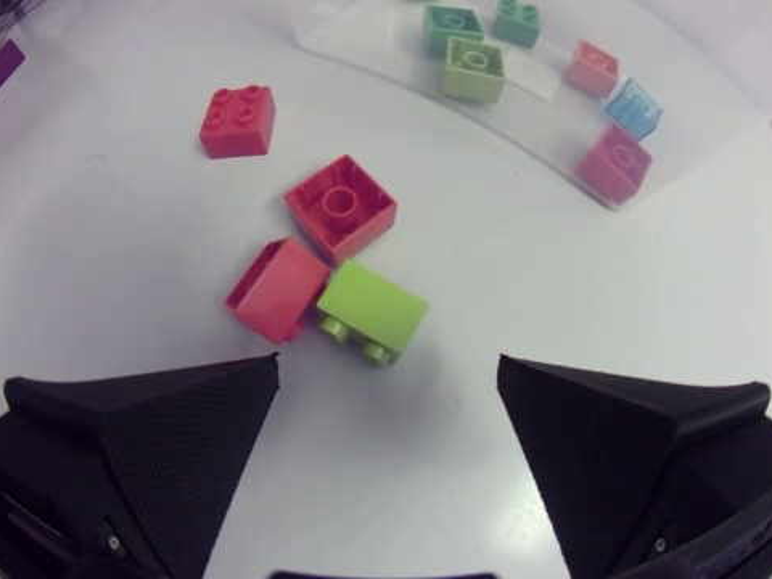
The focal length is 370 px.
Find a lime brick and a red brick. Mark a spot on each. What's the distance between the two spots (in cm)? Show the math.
Lime brick: pixel (372, 309), depth ≈ 11.4 cm
Red brick: pixel (340, 205), depth ≈ 14.2 cm
Gap in the image plane ≈ 4.1 cm
Depth gap = 14.2 − 11.4 = 2.8 cm
Straight-line distance = √(gap in the image plane² + depth gap²) = √(4.1² + 2.8²) = 5.0 cm
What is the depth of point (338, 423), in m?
0.130
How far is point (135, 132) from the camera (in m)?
0.170
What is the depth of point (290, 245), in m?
0.114
